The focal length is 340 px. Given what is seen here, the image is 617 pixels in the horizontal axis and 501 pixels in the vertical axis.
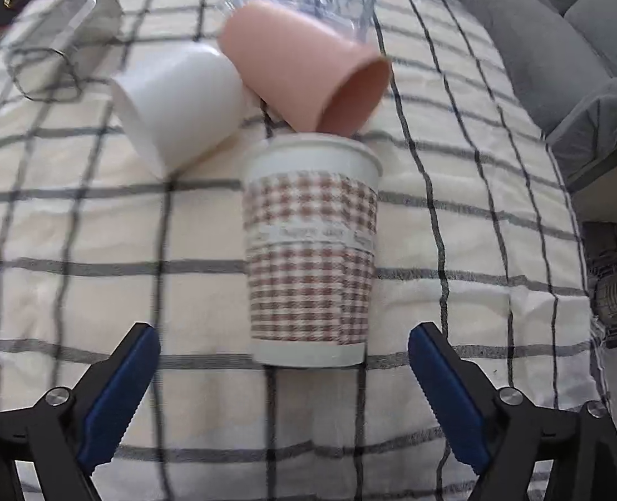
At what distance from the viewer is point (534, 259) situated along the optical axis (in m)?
0.232

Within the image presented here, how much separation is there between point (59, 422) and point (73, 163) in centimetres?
19.1

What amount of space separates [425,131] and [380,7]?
0.185 metres

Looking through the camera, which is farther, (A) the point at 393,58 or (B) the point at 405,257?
(A) the point at 393,58

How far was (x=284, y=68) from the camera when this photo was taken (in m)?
0.177

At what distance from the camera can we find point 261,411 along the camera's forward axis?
16.3 cm

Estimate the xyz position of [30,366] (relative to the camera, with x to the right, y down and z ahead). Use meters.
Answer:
(-0.156, 0.070, 0.139)

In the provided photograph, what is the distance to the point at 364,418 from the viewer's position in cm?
17.1

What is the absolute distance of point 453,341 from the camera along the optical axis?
0.196 metres

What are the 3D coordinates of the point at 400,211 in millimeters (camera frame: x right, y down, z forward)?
(61, -25, 219)

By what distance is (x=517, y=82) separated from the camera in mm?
585

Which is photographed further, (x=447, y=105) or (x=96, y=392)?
(x=447, y=105)

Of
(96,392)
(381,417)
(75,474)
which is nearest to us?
(75,474)

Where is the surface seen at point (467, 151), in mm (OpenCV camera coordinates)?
(132, -79, 251)

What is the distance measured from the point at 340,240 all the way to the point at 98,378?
0.327 ft

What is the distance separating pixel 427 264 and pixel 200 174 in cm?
15.3

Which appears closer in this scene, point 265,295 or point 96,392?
point 96,392

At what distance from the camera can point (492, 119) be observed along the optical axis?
0.274 meters

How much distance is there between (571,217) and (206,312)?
1.083ft

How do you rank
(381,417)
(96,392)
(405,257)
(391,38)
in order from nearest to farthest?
(96,392) < (381,417) < (405,257) < (391,38)

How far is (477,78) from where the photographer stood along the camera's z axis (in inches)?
11.58

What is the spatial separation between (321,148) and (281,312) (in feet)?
0.227

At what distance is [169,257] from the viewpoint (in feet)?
0.588
